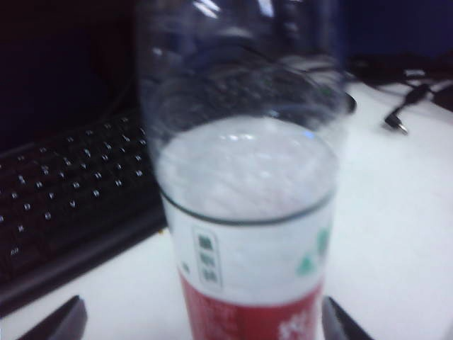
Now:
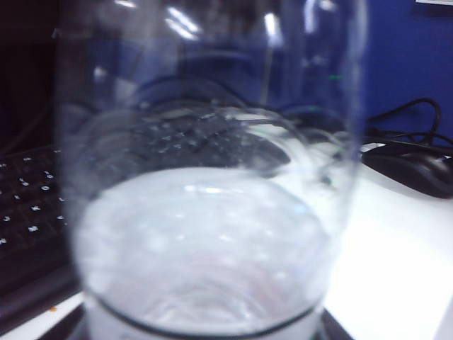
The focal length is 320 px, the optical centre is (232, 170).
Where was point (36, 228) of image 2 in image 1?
[141, 172]
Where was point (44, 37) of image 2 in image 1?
[130, 12]
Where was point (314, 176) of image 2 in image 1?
[380, 119]
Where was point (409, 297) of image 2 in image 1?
out of view
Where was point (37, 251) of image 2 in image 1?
[145, 189]
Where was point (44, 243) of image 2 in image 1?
[149, 183]
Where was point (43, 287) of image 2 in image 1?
[153, 214]
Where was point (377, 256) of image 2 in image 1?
[442, 191]
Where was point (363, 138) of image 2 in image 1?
[437, 77]
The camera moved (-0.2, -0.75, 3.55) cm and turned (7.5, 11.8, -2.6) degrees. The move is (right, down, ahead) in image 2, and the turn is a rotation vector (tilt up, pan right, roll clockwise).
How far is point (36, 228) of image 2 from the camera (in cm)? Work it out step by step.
In image 1: (141, 172)
Lens distortion: small
With the camera's turn undone = (141, 172) rotated by (-7.5, -11.8, 2.6) degrees = (62, 210)
Shift in x = 62 - 36 = 26 px
Pixels from centre = 62 - 232 = -170 px
Depth = (focal length · move right - pixels from centre · move ahead) / shift = (320 · (-0.2) - (-170) · 3.55) / 26 = (-64 - (-603.5)) / 26 = 539.5 / 26 = 20.8 cm
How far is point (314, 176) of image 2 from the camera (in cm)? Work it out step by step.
In image 1: (380, 119)
Lens distortion: small
With the camera's turn undone = (380, 119) rotated by (-7.5, -11.8, 2.6) degrees = (306, 168)
Shift in x = 306 - 314 = -8 px, too small to triangulate
Depth by eye ≈ 34.7 cm
